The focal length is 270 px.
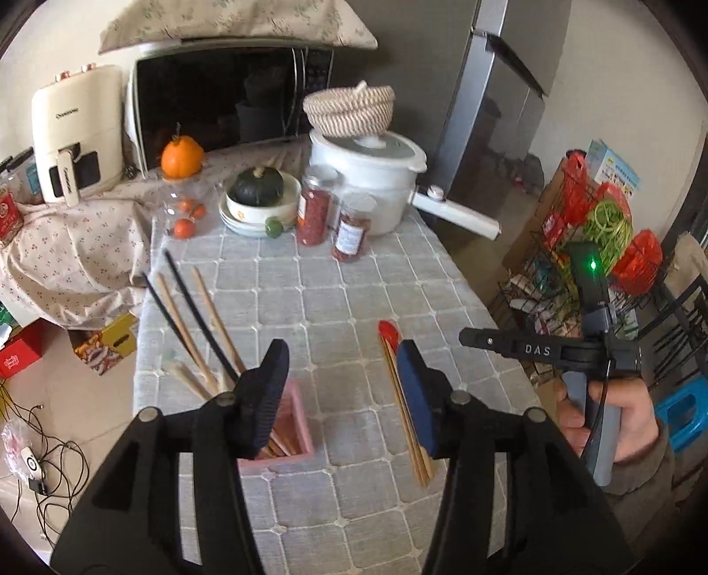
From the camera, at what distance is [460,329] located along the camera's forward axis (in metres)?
0.43

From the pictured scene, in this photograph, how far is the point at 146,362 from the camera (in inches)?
11.75

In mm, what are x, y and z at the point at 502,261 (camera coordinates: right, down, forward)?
(769, -83, 1142)

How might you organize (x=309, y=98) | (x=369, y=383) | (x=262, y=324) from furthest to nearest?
(x=309, y=98)
(x=262, y=324)
(x=369, y=383)

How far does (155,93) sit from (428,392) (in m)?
0.57

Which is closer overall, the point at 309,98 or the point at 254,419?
the point at 254,419

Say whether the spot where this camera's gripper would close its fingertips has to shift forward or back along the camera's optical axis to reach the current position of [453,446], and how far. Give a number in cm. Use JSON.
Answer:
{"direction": "back", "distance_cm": 6.9}

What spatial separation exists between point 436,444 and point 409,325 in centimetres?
37.4

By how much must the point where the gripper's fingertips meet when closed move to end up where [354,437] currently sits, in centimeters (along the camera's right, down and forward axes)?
(1.5, 16.0, 16.2)

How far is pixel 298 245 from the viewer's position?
0.52 m

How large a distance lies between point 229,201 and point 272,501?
1.565 ft

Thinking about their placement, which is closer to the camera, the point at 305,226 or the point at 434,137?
the point at 305,226

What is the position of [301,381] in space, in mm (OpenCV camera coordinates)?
(-53, 135, 336)

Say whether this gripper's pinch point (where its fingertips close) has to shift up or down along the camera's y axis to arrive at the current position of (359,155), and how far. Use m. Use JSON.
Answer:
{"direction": "up", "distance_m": 0.242}

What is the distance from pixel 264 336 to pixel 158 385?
0.563 feet

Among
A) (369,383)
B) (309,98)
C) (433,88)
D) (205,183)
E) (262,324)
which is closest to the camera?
(369,383)

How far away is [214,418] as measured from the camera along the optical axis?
66 millimetres

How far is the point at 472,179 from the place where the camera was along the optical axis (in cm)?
70.5

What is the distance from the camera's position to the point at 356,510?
0.23m

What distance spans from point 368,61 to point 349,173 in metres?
0.49

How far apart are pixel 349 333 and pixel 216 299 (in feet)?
0.70

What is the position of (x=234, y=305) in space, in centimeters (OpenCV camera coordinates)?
(-16.5, 4.1, 39.6)

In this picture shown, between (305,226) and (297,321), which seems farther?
(305,226)

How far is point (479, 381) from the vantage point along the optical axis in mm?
364

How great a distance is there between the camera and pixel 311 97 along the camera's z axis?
1.440 ft

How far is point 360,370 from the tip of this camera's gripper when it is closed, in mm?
249

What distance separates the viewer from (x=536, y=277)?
55.6 centimetres
